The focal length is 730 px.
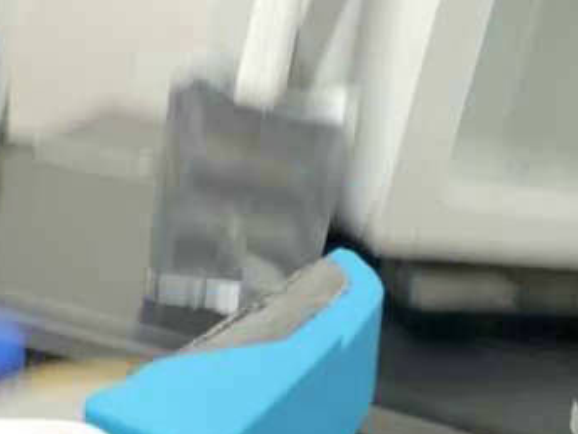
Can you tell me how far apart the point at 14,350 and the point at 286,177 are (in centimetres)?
15.2

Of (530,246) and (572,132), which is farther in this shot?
(572,132)

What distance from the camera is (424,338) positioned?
0.403m

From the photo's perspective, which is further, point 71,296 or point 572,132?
point 572,132

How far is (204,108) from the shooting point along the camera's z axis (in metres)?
0.363

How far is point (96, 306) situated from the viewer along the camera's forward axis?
380mm

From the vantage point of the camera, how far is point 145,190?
572 mm

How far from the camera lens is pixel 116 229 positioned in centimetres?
48.5

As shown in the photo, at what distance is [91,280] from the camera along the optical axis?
16.03 inches

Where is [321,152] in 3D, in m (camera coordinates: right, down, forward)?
(0.017, -0.033, 0.371)

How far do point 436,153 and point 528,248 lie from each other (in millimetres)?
95

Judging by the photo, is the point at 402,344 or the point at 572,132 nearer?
the point at 402,344

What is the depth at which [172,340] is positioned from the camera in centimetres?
36.0

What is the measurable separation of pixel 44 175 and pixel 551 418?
0.400 meters

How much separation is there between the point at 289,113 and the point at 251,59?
0.033 meters

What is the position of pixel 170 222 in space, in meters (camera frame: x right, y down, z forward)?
(-0.062, 0.003, 0.381)

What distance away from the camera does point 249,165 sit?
37.3cm
